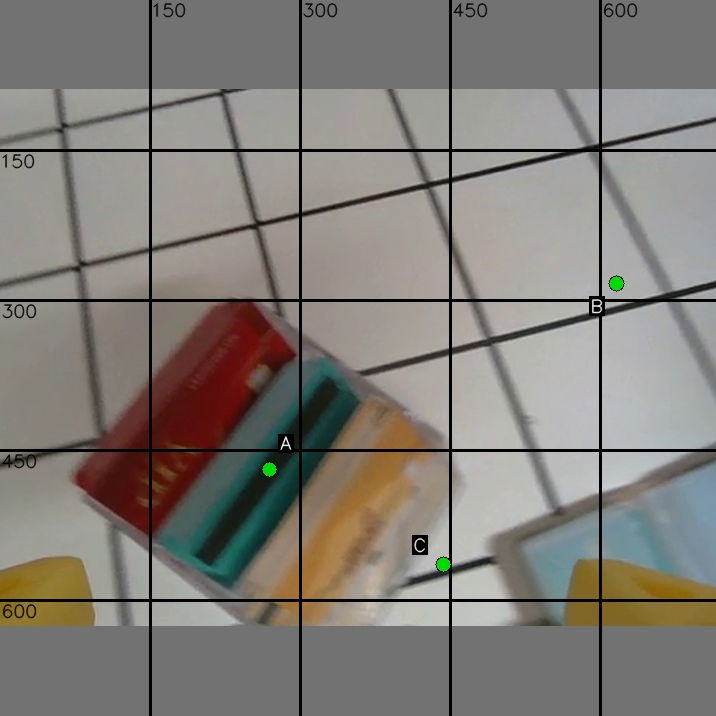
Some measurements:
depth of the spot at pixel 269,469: 22.9 cm
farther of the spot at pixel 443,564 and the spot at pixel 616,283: The spot at pixel 616,283
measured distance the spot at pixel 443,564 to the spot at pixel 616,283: 17.2 cm
